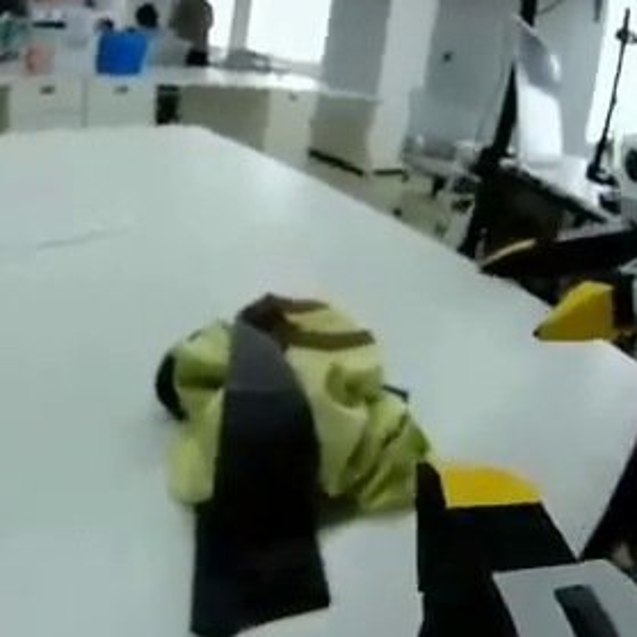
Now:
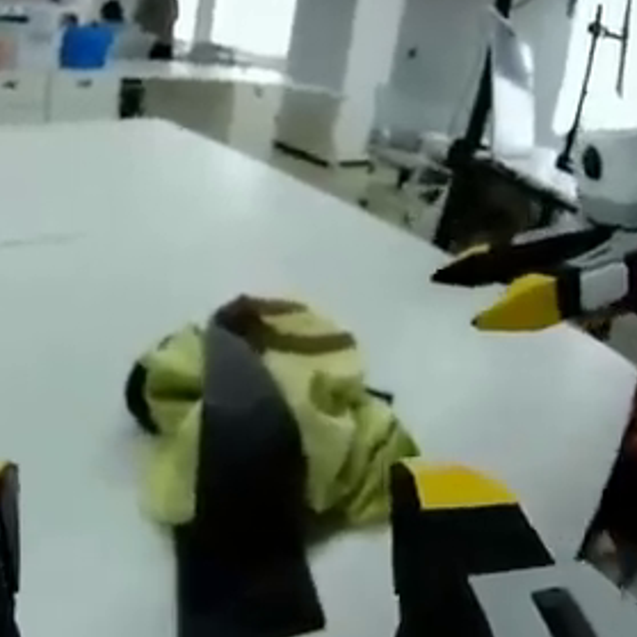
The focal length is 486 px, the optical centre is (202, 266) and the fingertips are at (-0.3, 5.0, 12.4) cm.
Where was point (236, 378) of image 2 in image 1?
[259, 371]
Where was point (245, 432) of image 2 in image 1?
[262, 419]
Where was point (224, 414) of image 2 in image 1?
[244, 402]
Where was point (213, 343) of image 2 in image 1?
[239, 338]
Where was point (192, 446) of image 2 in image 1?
[214, 431]
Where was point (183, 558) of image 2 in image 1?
[202, 534]
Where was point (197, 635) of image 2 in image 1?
[211, 607]
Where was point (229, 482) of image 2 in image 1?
[248, 466]
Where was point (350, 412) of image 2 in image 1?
[364, 404]
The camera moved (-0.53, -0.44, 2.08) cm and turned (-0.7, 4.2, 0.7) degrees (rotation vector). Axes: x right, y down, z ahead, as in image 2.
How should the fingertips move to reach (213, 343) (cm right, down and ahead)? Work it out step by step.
Match in image 1: (239, 338)
Lens distortion: small
Without the rotation = (239, 338) rotated by (0.7, -4.2, -0.7) degrees = (204, 331)
Shift in y = 331 − 343 = -12 px
Pixels from centre = 331 − 266 = 65 px
Depth = (focal length × move down − pixels from centre × move ahead) ÷ shift = (486 × (-0.44) − 65 × 2.08) ÷ (-12) = (-213.84 − 135.2) ÷ (-12) = -349.04 ÷ (-12) = 29.1 cm
Right of the camera = (x − centre x) × depth ÷ focal length = (213 − 202) × 29.1 ÷ 486 = 0.7 cm
Down from the camera = (y − centre y) × depth ÷ focal length = (343 − 266) × 29.1 ÷ 486 = 4.6 cm
Offset = (right, down, depth) − fingertips = (0.7, 4.6, 29.1) − (-0.3, 5.0, 12.4) = (1.0, -0.4, 16.7) cm
If I closed now, would that point be between the fingertips? no
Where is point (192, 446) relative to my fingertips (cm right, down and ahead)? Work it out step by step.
Match in image 1: (214, 431)
Lens distortion: too large to triangulate
Depth by eye ≈ 23.9 cm
Right of the camera ≈ -0.5 cm
Down from the camera ≈ 9.3 cm
Offset = (right, down, depth) − fingertips = (-0.5, 9.3, 23.9) − (-0.3, 5.0, 12.4) = (-0.2, 4.3, 11.5) cm
If I closed now, would that point be between the fingertips? no
